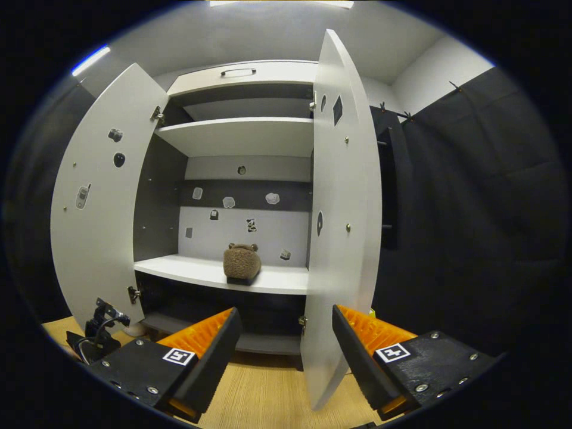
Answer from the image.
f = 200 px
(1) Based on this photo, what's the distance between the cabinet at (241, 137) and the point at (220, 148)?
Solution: 119 millimeters
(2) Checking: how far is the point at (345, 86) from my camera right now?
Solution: 157 millimeters
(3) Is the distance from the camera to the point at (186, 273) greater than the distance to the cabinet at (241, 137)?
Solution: no
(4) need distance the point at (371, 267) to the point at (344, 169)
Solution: 113 millimeters
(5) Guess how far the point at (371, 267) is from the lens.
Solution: 128 millimeters
